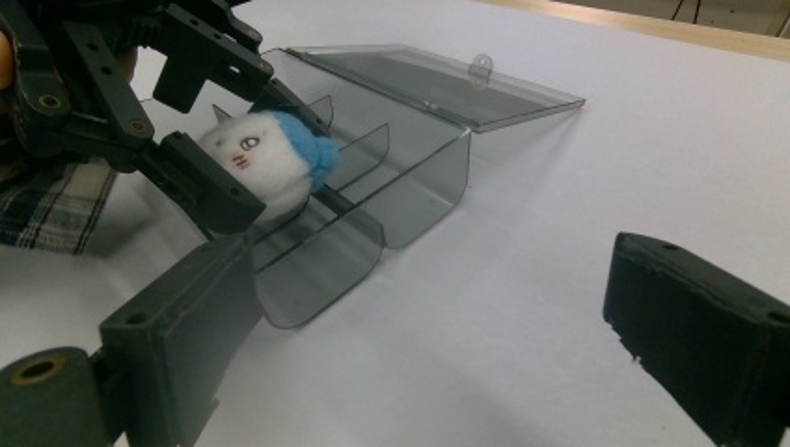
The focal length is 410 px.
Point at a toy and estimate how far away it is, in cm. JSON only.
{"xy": [265, 159], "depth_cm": 14.9}
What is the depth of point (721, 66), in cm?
29.4
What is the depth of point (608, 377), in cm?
14.6
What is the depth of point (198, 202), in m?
0.14
